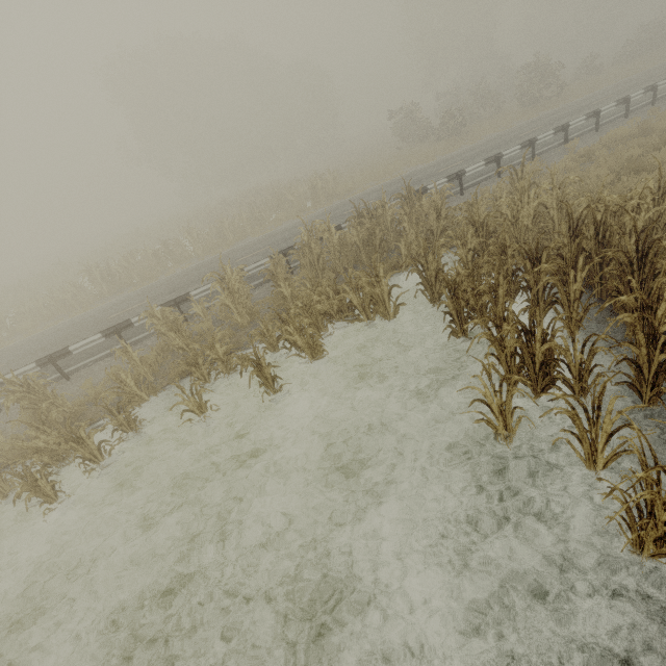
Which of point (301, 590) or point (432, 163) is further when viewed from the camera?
point (432, 163)

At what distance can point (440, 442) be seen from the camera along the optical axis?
212 inches

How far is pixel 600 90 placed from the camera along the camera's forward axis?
2414 centimetres

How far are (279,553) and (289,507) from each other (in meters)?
0.69

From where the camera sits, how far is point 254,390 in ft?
27.9

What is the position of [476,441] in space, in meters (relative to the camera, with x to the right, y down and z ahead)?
(2.21, 1.68, 5.15)

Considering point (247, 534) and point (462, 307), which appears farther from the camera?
point (462, 307)

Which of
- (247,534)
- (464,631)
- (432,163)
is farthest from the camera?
(432,163)

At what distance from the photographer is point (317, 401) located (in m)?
7.42

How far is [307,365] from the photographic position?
8.68 meters

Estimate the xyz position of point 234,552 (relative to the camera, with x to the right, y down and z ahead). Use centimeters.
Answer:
(-153, 340, 517)

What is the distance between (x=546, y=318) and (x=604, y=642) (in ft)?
16.6

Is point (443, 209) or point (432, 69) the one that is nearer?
point (443, 209)

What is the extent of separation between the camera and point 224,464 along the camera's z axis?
6734mm

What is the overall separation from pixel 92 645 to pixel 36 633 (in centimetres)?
120

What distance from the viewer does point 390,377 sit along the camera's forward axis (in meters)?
7.10

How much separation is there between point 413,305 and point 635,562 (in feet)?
21.2

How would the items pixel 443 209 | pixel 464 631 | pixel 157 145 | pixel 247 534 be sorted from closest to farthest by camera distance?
pixel 464 631, pixel 247 534, pixel 443 209, pixel 157 145

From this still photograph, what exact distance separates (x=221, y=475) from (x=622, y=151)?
618 inches

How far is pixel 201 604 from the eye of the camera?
4.69m
